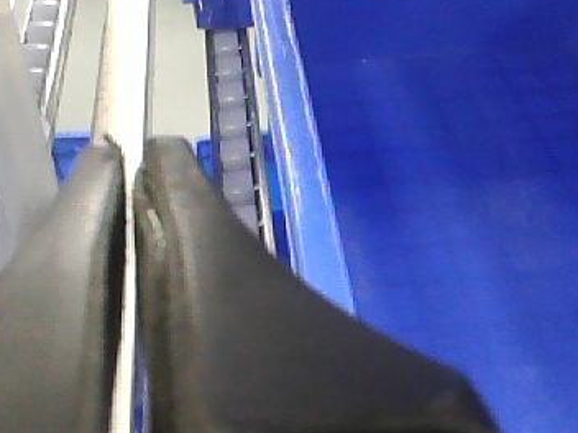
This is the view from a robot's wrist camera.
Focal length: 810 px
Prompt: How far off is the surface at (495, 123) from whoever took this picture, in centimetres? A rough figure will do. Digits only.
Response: 59

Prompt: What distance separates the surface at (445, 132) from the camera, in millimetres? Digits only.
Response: 580

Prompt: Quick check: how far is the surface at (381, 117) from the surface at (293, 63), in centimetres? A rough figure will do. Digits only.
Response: 21

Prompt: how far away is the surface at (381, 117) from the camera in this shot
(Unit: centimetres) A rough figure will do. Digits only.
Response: 59

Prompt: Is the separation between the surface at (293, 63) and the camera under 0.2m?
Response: No.

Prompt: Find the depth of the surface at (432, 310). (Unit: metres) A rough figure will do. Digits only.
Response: 0.46

